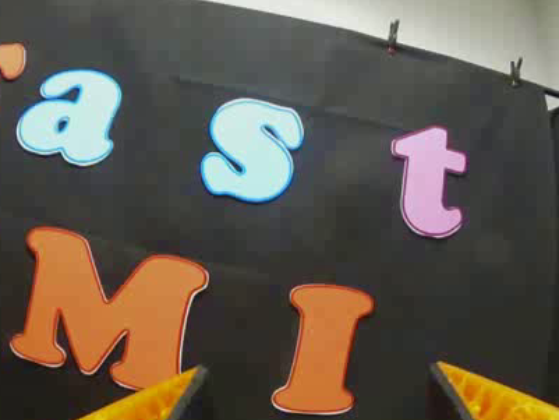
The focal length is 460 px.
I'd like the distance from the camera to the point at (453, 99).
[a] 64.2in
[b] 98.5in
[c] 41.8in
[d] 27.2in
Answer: c
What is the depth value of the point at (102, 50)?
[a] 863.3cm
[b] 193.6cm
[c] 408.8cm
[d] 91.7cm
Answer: d
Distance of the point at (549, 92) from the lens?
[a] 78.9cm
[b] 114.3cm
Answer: b
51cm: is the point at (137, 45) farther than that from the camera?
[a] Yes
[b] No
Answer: a
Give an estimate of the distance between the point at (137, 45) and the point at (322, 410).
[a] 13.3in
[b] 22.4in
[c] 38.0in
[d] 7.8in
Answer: c
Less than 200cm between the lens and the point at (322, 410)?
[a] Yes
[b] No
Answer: a
